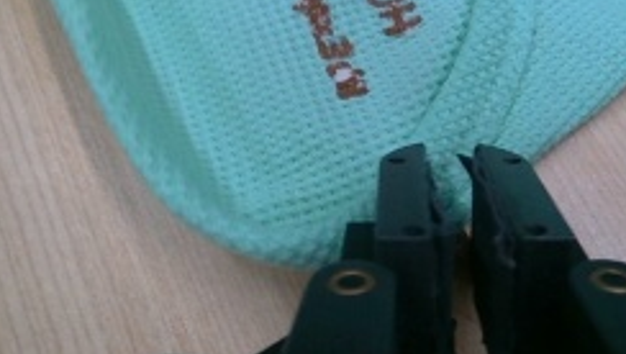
**What's the z-distance of the point at [516, 85] from the camera? Round it. Tell me briefly.**
Looks like 10cm.

**Estimate depth: the point at [209, 209]. Round it. Tell me briefly.**
It's 10cm away.

**Can you tell how far the point at [360, 121] is from the camera? Round it. Tell me briefly.**
I'd estimate 10cm.

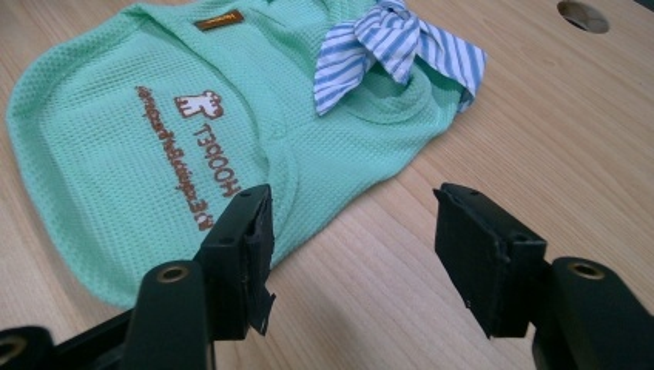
**What's the z-distance of the point at [593, 82] from the camera? Round it. Tell me briefly.**
Looks like 26cm.

**Estimate depth: the point at [602, 142]. Round it. Tell me briefly.**
It's 23cm away.

**Can you tell how far the point at [338, 114] is from the camera? Round it. Tell me briefly.**
I'd estimate 19cm.

